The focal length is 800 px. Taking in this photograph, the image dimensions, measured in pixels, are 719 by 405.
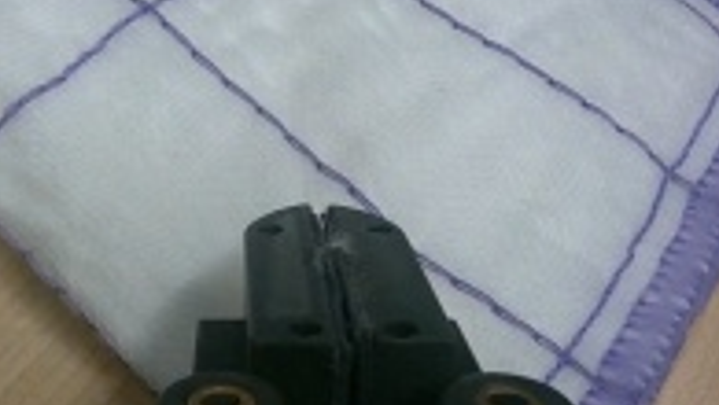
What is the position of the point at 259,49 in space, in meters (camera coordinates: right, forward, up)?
(-0.019, 0.146, 0.028)

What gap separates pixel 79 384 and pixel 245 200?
0.04 m

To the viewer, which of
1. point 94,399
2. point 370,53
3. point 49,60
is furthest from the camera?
point 370,53

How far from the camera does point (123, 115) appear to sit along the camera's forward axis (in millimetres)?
130

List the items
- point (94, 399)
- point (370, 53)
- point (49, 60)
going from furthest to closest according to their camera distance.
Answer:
1. point (370, 53)
2. point (49, 60)
3. point (94, 399)

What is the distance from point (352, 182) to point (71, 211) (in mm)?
46

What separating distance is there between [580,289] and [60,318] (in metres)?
0.08

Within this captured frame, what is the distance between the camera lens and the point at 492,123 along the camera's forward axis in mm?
150

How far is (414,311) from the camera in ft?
0.27

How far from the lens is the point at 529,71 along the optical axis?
0.526 ft

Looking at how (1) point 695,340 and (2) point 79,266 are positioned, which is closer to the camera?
(2) point 79,266

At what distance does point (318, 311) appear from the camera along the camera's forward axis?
8.1cm

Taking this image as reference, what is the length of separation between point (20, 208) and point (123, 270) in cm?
1.9

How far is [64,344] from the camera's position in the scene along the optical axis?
10.5 cm

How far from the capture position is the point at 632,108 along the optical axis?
162 millimetres

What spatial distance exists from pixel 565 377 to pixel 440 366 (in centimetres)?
5.4

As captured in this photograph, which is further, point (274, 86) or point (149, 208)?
point (274, 86)

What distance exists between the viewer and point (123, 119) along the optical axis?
129mm

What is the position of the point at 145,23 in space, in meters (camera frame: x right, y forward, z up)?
(-0.039, 0.143, 0.032)

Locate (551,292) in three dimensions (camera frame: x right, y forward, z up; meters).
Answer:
(0.030, 0.133, -0.015)

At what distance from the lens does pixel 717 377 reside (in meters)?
0.13

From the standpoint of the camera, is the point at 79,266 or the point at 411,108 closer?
the point at 79,266

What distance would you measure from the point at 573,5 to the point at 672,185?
4.5 cm
